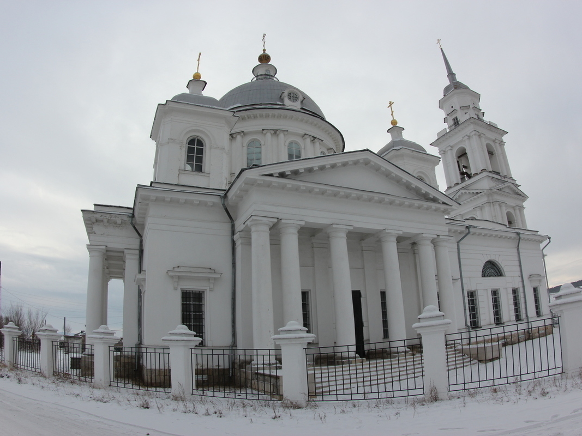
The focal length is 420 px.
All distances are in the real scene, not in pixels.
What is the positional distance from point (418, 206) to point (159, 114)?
33.6ft

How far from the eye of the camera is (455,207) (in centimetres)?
1614

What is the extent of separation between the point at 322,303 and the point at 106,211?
8.85 m

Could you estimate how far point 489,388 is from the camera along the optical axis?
308 inches

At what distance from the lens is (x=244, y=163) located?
20082mm

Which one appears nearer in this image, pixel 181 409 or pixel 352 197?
pixel 181 409

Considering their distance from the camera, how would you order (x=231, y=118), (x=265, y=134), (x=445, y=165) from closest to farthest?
(x=231, y=118), (x=265, y=134), (x=445, y=165)

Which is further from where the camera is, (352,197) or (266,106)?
(266,106)

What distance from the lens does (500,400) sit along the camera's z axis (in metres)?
6.59

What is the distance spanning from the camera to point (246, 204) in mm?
13135

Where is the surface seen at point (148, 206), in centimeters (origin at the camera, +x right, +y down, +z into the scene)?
(-456, -36, 1353)

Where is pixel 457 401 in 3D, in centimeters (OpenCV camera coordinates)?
(280, 308, 708)

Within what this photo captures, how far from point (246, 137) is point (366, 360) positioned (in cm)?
1207

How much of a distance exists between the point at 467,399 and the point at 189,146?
1240 centimetres

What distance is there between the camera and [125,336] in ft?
48.9

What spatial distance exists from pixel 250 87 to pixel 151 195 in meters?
11.3

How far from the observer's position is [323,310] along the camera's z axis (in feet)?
48.5

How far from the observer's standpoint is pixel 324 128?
21543mm

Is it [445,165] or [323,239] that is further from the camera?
[445,165]

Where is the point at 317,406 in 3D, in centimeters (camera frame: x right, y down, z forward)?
(48, 344, 769)

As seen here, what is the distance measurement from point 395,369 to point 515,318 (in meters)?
12.5

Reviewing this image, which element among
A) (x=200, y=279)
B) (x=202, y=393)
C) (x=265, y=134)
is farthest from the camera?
(x=265, y=134)

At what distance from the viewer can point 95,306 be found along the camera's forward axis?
16031mm
